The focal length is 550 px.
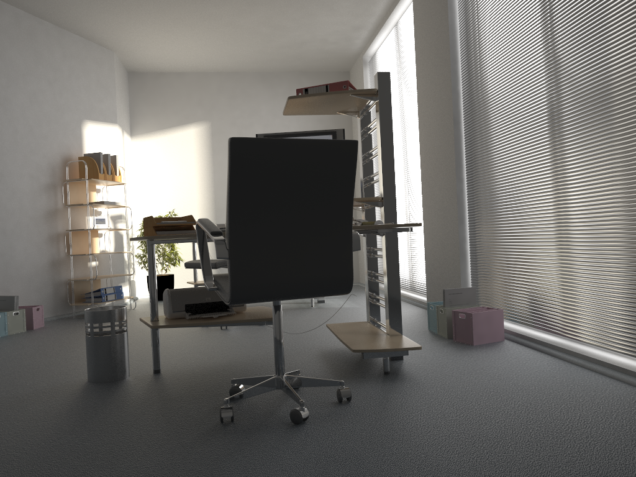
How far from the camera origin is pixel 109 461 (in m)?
1.76

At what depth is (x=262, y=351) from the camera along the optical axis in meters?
3.39

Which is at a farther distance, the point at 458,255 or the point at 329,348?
the point at 458,255

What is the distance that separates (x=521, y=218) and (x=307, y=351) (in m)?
1.54

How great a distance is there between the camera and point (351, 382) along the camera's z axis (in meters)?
2.57

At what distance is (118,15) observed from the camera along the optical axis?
18.0ft

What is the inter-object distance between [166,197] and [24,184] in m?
2.28

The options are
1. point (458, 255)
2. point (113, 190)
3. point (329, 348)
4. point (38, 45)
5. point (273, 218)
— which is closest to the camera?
point (273, 218)

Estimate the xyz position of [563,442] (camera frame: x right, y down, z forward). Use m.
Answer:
(0.78, 0.65, 1.74)

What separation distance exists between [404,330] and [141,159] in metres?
4.81

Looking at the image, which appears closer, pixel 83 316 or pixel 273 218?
pixel 273 218

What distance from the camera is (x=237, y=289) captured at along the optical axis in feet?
6.50

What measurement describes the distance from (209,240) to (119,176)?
352cm

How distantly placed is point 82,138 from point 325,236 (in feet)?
15.6

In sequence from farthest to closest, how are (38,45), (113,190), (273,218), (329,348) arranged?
(113,190)
(38,45)
(329,348)
(273,218)

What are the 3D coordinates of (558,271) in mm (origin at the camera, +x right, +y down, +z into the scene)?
(1307, 177, 2992)

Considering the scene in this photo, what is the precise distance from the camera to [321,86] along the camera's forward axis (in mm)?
3104

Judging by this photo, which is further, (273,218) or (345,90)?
(345,90)

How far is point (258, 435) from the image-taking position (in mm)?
1941

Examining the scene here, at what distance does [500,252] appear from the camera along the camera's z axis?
364cm

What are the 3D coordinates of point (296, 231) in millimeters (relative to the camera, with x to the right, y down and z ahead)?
(-80, -27, 2053)

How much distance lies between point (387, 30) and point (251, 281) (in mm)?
4847

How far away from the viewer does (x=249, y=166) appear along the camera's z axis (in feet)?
6.32
